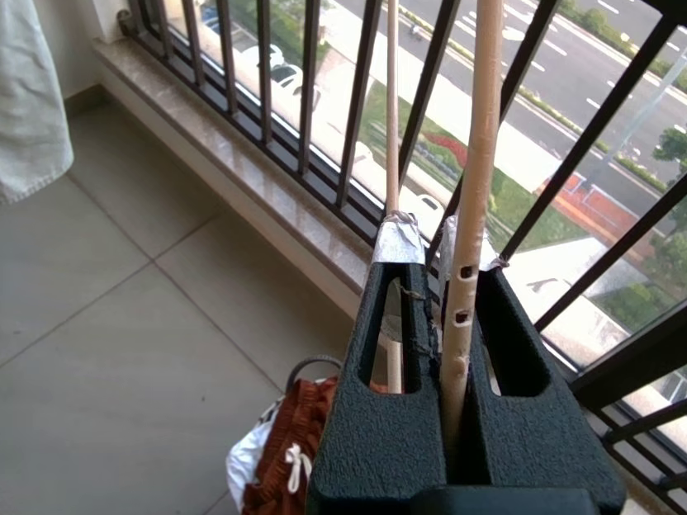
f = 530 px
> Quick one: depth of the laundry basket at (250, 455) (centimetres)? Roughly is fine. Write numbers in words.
Ninety-four centimetres.
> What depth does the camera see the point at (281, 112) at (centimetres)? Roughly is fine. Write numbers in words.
One hundred twenty-two centimetres.
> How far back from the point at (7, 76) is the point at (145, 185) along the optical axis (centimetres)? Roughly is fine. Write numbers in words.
Seventy-one centimetres.
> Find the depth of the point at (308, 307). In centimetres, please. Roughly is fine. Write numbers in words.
One hundred forty-five centimetres.
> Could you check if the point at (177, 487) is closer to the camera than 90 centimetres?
No.
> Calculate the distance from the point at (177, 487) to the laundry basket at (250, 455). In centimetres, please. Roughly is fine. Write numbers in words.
Forty centimetres.
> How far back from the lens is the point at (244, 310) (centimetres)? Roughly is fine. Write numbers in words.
One hundred forty-four centimetres.
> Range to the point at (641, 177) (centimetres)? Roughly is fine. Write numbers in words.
Sixty-four centimetres.
